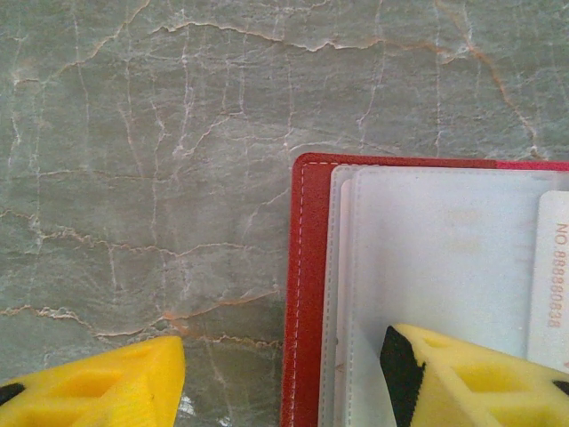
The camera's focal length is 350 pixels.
> The spot at pixel column 150, row 271 closer than the spot at pixel column 532, row 298? Yes or no?
no
> depth of the spot at pixel column 317, row 131
Answer in centimetres. Answer in a sentence.
The z-distance from the camera to the spot at pixel column 317, row 131 is 11.0cm.
> What's the camera's distance to the spot at pixel column 549, row 179 in centimetres? Answer in a sentence.
Measured from the camera, the spot at pixel column 549, row 179 is 9.3cm away.
> how far away is the spot at pixel column 85, row 366 from the camera in this shot
Answer in centimetres. Answer in a sentence.
The distance between the lens and the spot at pixel column 85, row 366 is 7.2cm.
> What is the direct line distance between the spot at pixel column 549, row 179 and the spot at pixel column 34, row 396 in centimetres? Answer in a sentence.
distance from the spot at pixel column 549, row 179 to the spot at pixel column 34, row 396 is roughly 12.7cm
> Give me the depth of the spot at pixel column 34, row 396. Answer in centimetres. Answer in a sentence.
Measured from the camera, the spot at pixel column 34, row 396 is 6.1cm away.
> Please give distance of the spot at pixel column 532, row 298 from the spot at pixel column 150, row 271. Answer in centimetres. Reply in plain English.
Straight-line distance, the spot at pixel column 532, row 298 to the spot at pixel column 150, row 271: 11.1cm.
> Distance, the spot at pixel column 99, row 67 to the spot at pixel column 317, row 131 in centimetres? Answer in a sentence.
The Euclidean distance from the spot at pixel column 99, row 67 to the spot at pixel column 317, row 131 measures 8.1cm.
